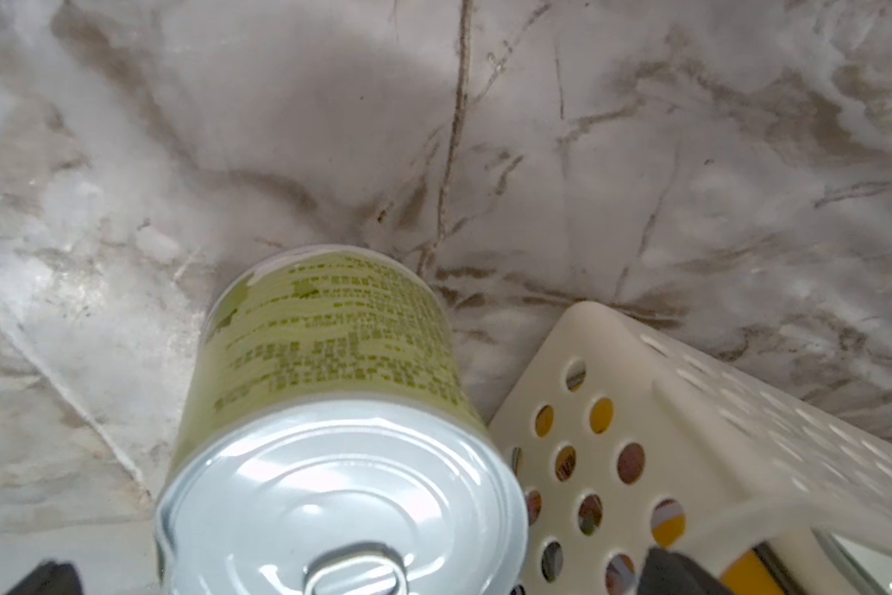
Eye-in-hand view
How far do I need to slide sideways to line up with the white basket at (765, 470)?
right by 6.8 centimeters

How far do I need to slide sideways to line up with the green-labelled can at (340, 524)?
left by 0.4 centimeters

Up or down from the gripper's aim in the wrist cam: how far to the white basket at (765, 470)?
up by 1.4 centimeters

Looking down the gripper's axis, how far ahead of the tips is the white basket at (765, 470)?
1.1 centimeters

